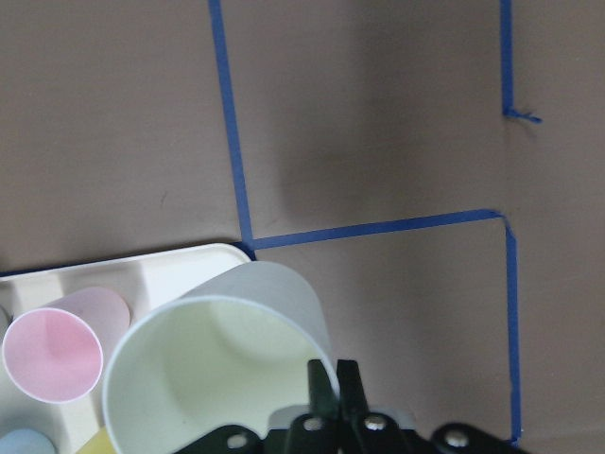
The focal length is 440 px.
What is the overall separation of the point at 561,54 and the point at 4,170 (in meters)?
0.495

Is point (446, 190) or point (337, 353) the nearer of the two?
point (446, 190)

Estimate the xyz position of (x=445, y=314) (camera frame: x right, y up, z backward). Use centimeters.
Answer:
(13.4, -8.1, -41.6)

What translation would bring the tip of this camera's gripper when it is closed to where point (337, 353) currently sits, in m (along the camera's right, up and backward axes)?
(0.018, -0.062, -0.262)

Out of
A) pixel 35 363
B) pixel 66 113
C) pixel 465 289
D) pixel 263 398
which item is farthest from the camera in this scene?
pixel 465 289

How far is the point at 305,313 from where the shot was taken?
6.48 inches

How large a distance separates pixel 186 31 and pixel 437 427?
43.6cm

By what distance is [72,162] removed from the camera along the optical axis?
0.385m

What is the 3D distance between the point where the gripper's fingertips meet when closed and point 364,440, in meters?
0.054

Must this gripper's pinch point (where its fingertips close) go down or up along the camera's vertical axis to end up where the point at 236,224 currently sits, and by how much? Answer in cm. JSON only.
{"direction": "up", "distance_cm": 6.1}

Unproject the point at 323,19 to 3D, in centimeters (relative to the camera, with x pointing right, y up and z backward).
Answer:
(1.6, 17.5, -36.6)

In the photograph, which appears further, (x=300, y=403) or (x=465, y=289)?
(x=465, y=289)

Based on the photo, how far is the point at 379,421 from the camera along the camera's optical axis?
0.113 m

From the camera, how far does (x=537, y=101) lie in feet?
1.248

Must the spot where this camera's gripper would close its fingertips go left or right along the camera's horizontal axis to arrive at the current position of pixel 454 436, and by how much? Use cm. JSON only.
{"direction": "right", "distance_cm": 2.3}

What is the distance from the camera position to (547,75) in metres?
0.376

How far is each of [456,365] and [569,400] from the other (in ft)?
0.405

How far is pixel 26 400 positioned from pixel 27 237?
161mm

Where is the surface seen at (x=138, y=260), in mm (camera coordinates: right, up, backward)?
(-152, -29, -400)

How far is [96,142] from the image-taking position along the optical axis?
0.382 metres

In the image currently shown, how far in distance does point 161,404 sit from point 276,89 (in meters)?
0.280

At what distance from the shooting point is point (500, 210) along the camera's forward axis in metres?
0.398

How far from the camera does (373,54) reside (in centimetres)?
37.1

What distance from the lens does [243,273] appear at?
0.628ft

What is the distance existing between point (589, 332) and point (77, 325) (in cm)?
48.3

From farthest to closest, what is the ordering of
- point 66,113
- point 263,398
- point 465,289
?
1. point 465,289
2. point 66,113
3. point 263,398

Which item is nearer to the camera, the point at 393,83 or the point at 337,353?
the point at 393,83
